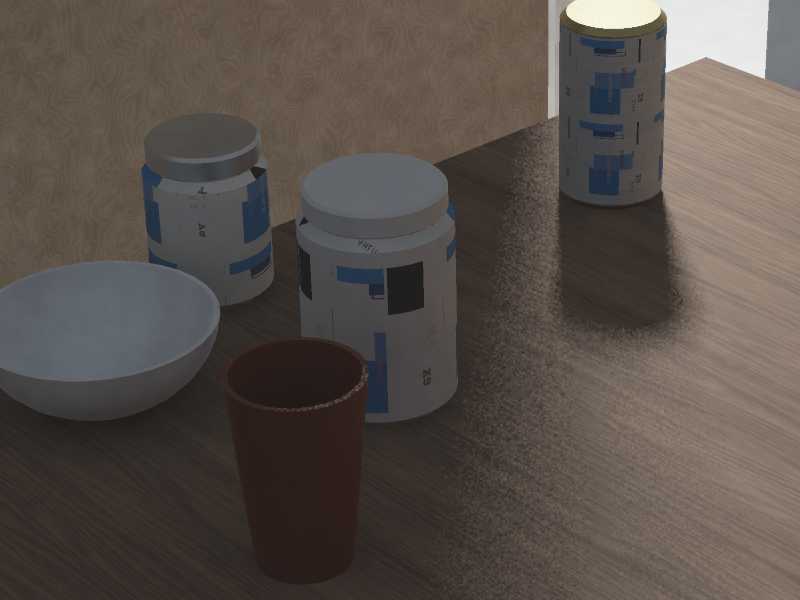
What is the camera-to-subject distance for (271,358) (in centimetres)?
111.7

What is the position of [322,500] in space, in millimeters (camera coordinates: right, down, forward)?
(-36, 94, 1091)

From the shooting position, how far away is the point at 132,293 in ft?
4.330

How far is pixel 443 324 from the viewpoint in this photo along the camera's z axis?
4.024 feet

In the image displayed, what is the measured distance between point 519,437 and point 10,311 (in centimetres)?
29.6

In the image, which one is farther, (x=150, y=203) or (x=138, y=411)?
(x=150, y=203)

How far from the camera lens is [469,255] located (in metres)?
1.414

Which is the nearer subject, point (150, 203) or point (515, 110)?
point (150, 203)

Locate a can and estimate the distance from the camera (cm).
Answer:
(611, 102), 142.4 cm

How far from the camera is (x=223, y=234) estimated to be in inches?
52.43

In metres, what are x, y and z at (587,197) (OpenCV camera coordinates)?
(0.118, -0.064, 1.460)

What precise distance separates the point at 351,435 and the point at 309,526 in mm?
50

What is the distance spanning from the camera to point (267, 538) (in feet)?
3.633

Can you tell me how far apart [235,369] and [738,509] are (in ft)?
0.869

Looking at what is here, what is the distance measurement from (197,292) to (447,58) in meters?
0.517

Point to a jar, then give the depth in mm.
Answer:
(383, 277), 1193 mm

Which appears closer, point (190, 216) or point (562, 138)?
point (190, 216)

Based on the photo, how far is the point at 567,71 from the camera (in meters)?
1.433

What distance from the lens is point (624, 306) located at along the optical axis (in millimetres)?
1352
